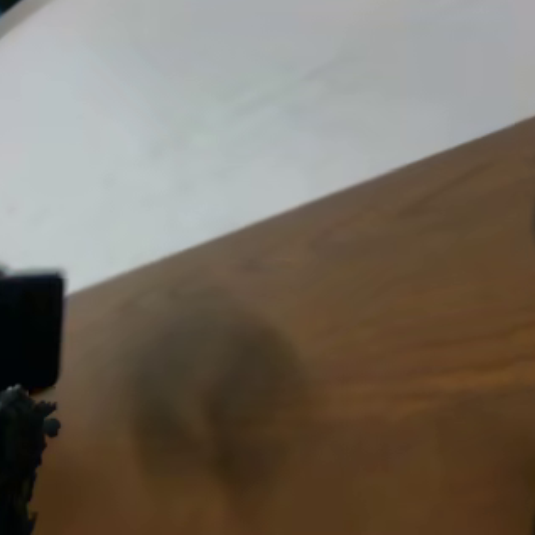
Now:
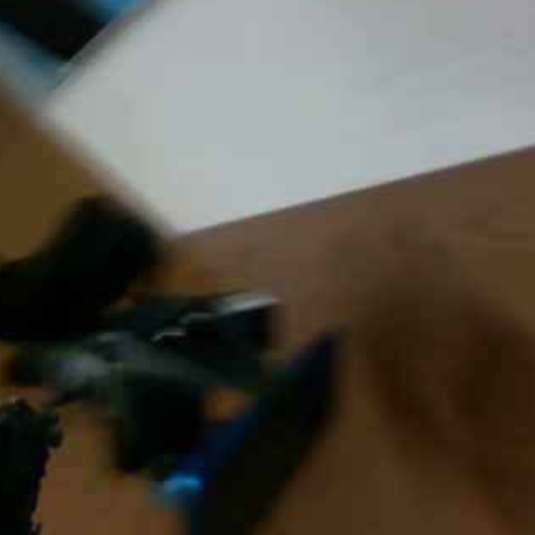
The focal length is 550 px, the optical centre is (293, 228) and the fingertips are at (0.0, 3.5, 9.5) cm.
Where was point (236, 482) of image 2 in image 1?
out of view
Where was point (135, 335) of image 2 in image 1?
out of view
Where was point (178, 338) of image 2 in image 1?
out of view
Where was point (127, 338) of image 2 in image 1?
out of view
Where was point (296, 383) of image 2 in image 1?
[15, 289]
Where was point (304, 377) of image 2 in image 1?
[27, 287]
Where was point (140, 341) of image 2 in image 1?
out of view
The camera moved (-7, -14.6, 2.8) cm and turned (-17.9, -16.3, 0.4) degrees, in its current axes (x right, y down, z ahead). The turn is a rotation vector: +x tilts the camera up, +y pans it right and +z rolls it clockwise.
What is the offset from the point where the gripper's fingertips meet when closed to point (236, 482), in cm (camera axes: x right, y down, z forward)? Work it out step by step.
Same point in image 1: out of view, so can't triangulate
Depth by eye: about 25.1 cm
Right of the camera = (x - centre x) * depth / focal length = (236 - 293) * 25.1 / 550 = -2.6 cm
Down from the camera = (y - centre y) * depth / focal length = (482 - 228) * 25.1 / 550 = 11.6 cm
From the fingertips = (right, down, depth) - fingertips = (-2.6, 11.6, 25.1) - (0.0, 3.5, 9.5) = (-2.6, 8.1, 15.6) cm
Between the fingers? no
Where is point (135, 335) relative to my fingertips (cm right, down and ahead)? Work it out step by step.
Same point in image 1: out of view, so can't triangulate
Depth by eye: about 27.9 cm
Right of the camera = (x - centre x) * depth / focal length = (135 - 293) * 27.9 / 550 = -8.0 cm
Down from the camera = (y - centre y) * depth / focal length = (335 - 228) * 27.9 / 550 = 5.4 cm
From the fingertips = (right, down, depth) - fingertips = (-8.0, 5.4, 27.9) - (0.0, 3.5, 9.5) = (-8.0, 1.9, 18.4) cm
Between the fingers? no
